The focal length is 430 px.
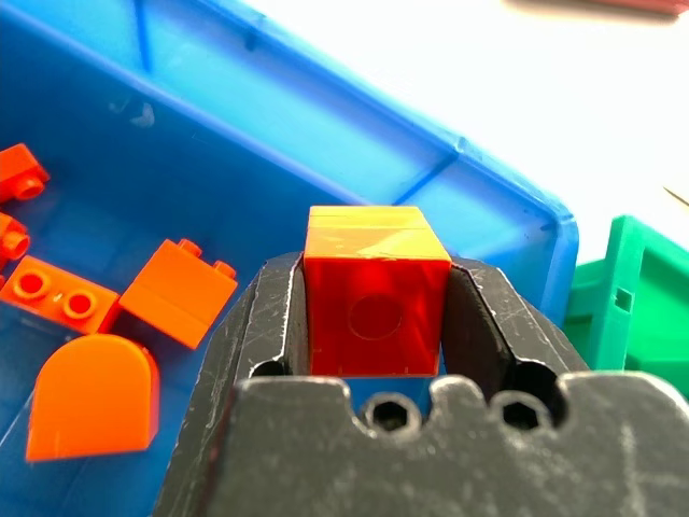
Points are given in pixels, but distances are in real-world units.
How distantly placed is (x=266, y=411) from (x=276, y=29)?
130mm

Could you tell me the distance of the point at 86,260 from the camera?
6.38 inches

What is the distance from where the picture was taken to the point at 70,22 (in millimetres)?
171

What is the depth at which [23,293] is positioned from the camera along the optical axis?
0.440 ft

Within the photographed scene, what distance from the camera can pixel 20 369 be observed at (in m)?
0.14

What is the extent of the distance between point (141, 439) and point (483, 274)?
108mm

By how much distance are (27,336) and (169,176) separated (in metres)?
0.08

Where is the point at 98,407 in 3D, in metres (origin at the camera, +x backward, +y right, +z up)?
(-0.123, -0.070, -0.044)

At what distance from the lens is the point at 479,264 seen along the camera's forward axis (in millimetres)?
87

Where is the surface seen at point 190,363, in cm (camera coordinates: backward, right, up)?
(-16.3, -5.7, -4.1)

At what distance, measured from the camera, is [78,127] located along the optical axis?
175 mm

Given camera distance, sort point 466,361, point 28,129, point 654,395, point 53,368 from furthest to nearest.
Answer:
point 28,129 > point 53,368 > point 466,361 > point 654,395

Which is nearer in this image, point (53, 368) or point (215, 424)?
point (215, 424)

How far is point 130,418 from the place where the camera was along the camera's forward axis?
0.12 m

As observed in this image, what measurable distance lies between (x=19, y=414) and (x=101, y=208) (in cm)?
7.9

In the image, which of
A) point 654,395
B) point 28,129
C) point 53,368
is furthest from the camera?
point 28,129

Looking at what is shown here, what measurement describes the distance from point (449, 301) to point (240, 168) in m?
0.13

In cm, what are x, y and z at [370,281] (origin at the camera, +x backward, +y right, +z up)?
(-9.0, 0.7, -0.5)

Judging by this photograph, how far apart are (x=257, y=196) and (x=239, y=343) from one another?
13.4 centimetres

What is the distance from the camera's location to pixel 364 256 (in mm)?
88

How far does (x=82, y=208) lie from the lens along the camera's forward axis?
169 millimetres

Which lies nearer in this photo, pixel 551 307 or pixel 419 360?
pixel 419 360

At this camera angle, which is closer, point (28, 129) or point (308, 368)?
point (308, 368)
